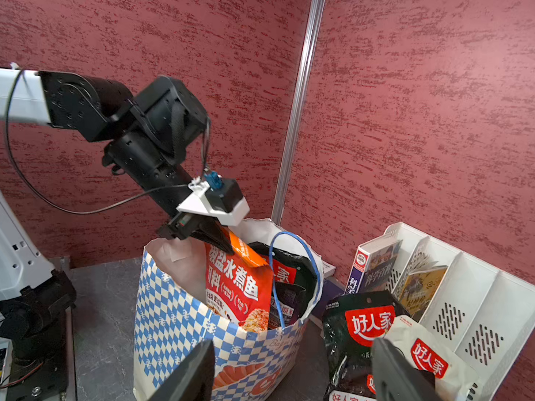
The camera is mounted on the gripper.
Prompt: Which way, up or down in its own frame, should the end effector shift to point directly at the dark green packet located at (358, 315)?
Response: Down

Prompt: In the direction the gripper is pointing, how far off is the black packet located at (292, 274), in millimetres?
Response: 313 mm

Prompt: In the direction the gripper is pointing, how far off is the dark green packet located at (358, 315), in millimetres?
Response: 249 mm

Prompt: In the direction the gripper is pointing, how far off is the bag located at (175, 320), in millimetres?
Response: 162 mm

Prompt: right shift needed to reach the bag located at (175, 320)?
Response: No

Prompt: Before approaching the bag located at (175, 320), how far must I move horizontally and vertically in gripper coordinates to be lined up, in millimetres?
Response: Left: 148 mm; down: 166 mm

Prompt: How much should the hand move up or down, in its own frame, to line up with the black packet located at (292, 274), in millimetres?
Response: Down: 220 mm

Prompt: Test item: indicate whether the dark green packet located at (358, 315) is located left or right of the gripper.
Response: Right

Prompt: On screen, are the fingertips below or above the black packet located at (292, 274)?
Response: Below

